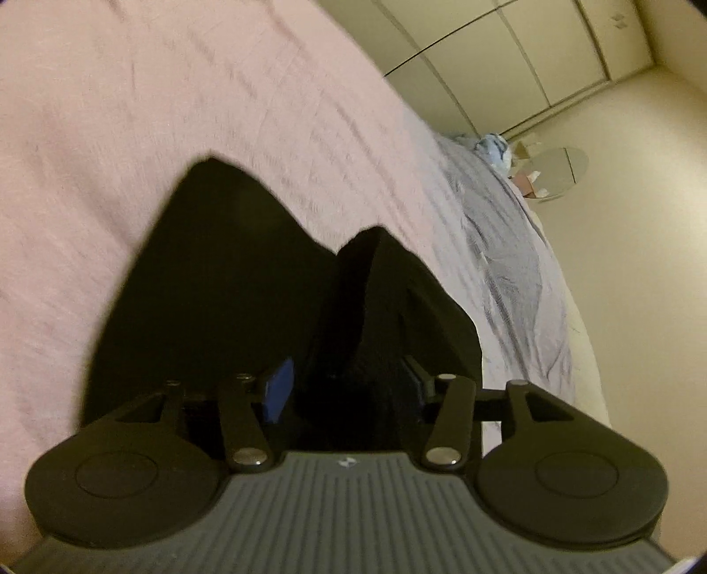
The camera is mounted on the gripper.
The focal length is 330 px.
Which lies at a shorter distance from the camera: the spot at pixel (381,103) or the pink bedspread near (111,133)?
The pink bedspread near (111,133)
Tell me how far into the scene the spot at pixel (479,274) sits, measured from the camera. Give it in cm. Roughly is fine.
75 cm
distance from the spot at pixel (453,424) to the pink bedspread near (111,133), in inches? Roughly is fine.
8 in
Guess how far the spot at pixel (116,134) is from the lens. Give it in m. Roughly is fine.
0.14 m
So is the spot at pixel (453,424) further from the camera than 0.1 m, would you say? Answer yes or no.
No
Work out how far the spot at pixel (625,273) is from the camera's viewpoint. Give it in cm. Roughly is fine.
110 cm
